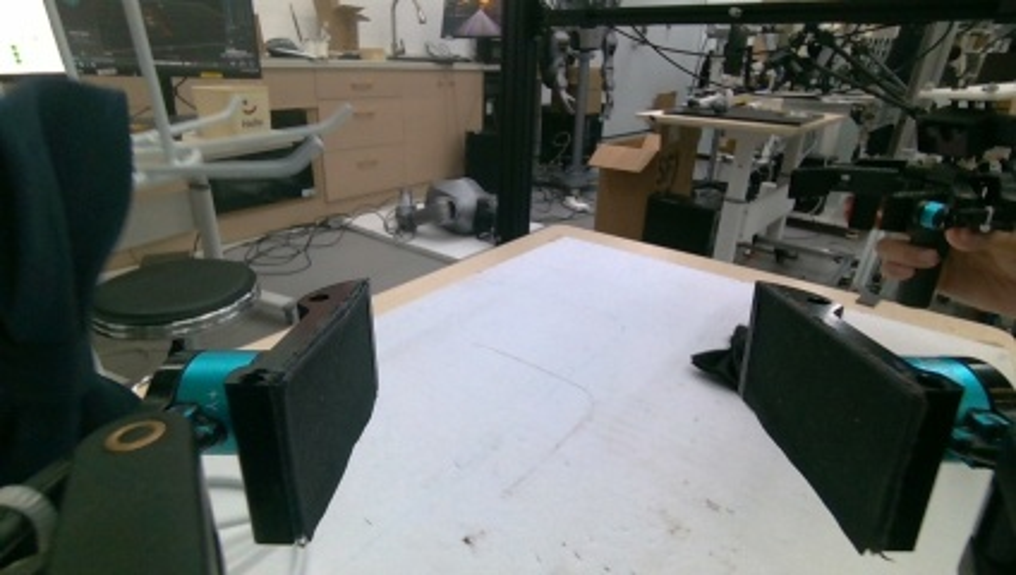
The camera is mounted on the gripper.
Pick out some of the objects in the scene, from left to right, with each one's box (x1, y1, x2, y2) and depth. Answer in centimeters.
black cloth: [0, 79, 137, 486], 10.8 cm
computer monitor: [55, 0, 261, 108], 163.6 cm
black round stool: [91, 259, 259, 350], 101.9 cm
cardboard box: [192, 84, 271, 139], 143.4 cm
wooden workbench: [297, 228, 1016, 575], 38.9 cm
cardboard box: [589, 134, 661, 240], 230.3 cm

